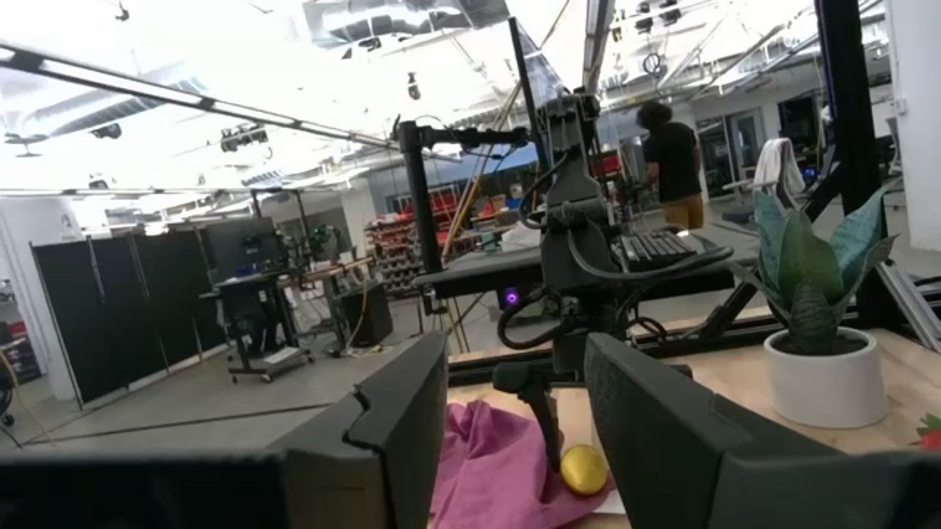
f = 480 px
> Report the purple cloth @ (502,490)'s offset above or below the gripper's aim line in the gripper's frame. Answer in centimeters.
Down by 29.1 centimeters
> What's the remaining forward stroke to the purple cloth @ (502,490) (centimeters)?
25.1 centimeters
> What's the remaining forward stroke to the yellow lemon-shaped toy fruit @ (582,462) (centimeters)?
24.0 centimeters
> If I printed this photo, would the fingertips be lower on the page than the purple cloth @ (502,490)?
No
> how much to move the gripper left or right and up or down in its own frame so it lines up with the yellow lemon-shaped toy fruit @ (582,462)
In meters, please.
Right by 0.084 meters; down by 0.248 meters
